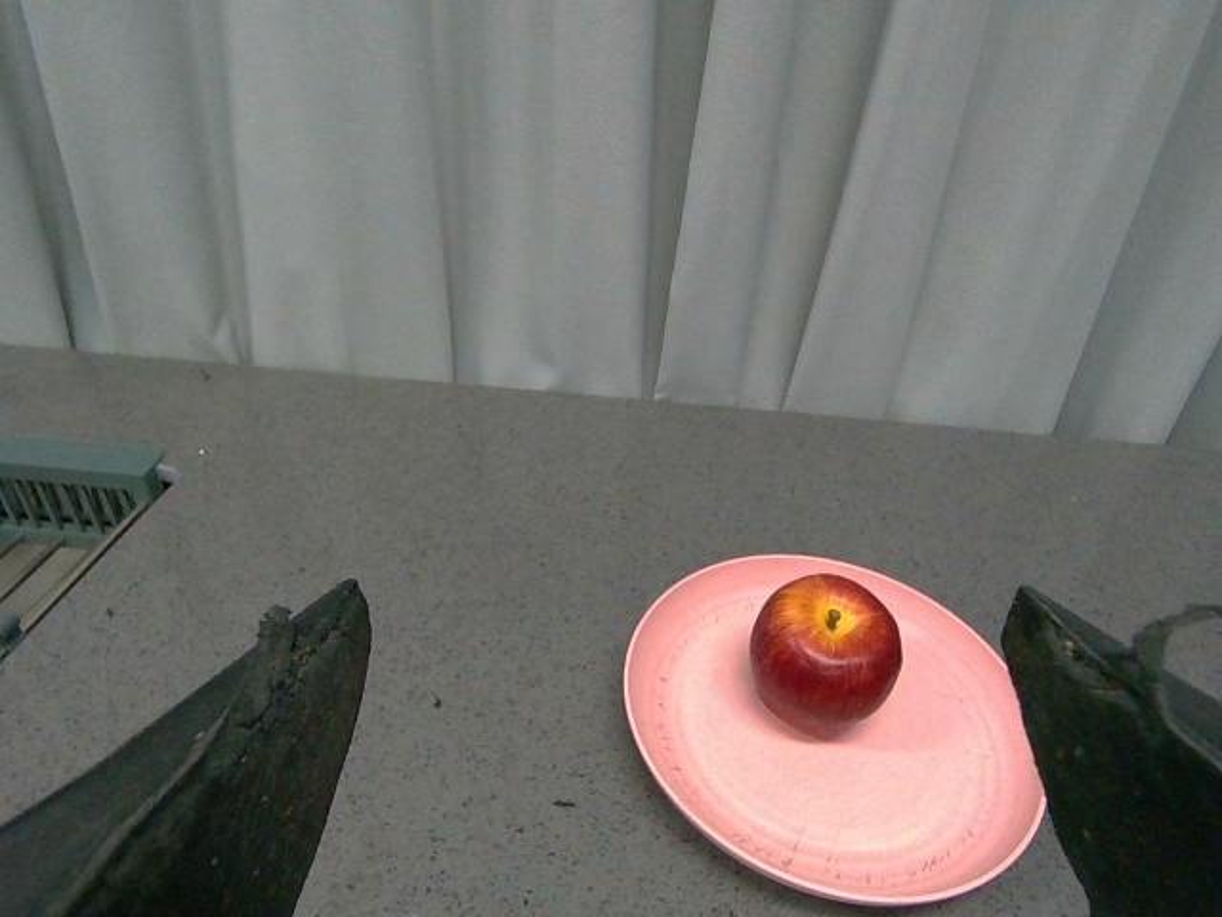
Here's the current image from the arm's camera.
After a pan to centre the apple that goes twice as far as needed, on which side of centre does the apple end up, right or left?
left
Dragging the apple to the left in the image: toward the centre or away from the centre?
toward the centre
